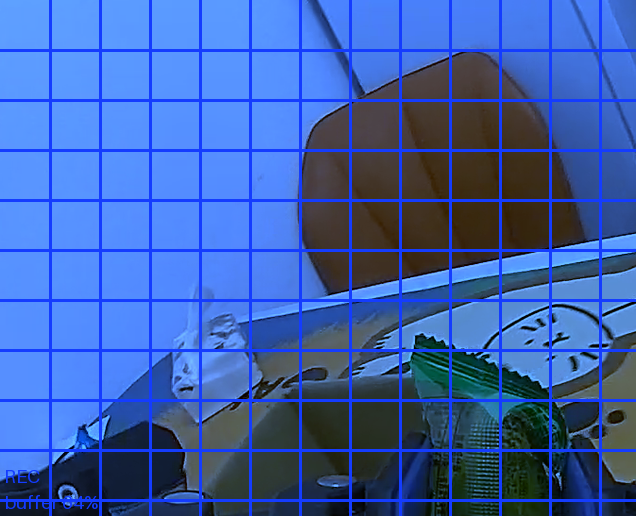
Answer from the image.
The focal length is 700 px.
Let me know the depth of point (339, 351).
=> 70 centimeters.
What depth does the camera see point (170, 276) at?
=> 110 centimeters.
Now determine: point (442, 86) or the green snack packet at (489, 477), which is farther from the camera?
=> Point (442, 86).
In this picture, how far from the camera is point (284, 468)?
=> 40 centimeters.
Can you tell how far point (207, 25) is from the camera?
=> 120 centimeters.
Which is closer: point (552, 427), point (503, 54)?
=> Point (552, 427).
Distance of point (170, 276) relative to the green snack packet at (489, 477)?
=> 101 centimeters.
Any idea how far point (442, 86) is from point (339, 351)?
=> 67 centimeters.
